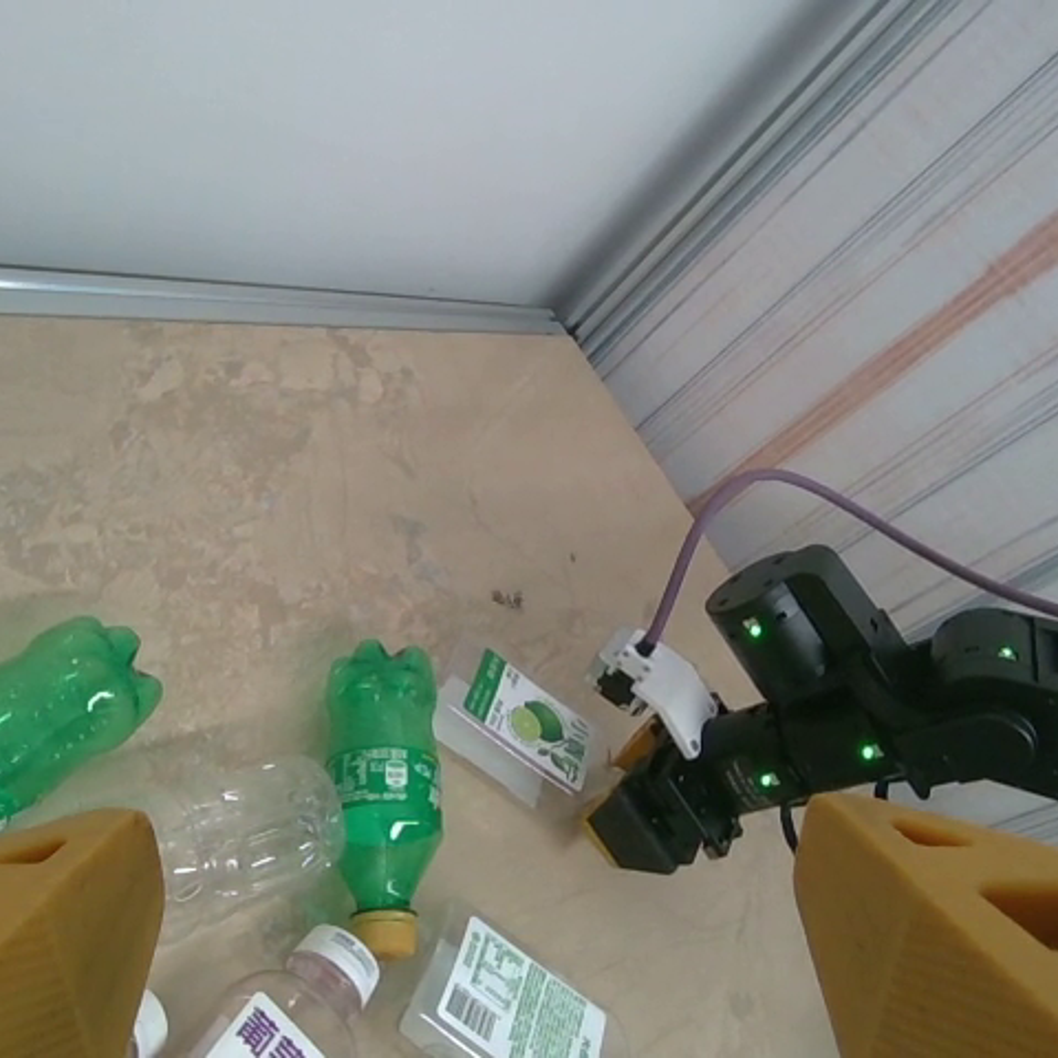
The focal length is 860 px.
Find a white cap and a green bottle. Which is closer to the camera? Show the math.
White cap: at (327, 942), depth ≈ 39.0 cm
Green bottle: at (380, 695), depth ≈ 46.8 cm
Comparison: 39.0 < 46.8
Answer: white cap
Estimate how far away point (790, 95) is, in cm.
82.0
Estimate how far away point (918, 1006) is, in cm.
7.0
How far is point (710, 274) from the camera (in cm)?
91.1
